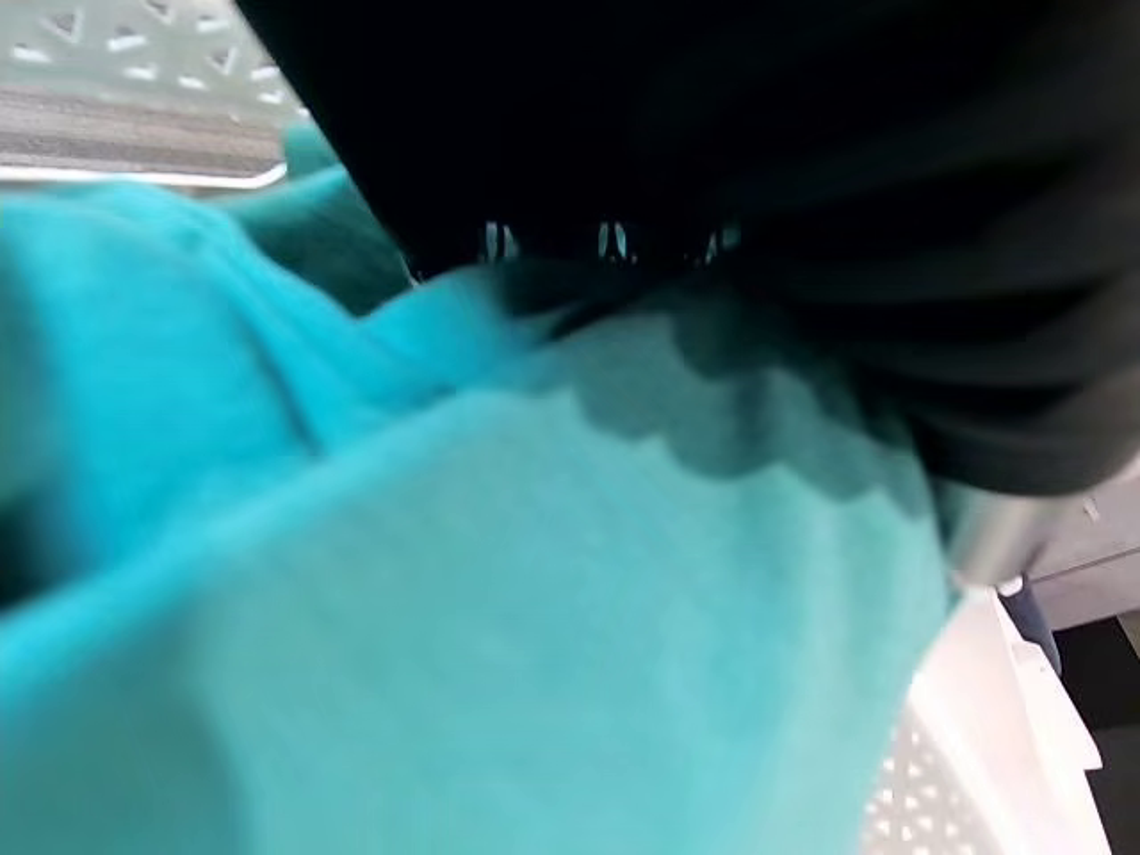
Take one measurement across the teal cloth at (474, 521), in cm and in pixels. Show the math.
Actual size ≈ 12.3 cm
Opposite edges: (68, 521), (936, 521)
Size in pixels = 936 - 68 = 868 px
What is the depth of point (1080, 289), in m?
0.064
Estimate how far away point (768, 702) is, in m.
0.069
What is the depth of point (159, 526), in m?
0.066
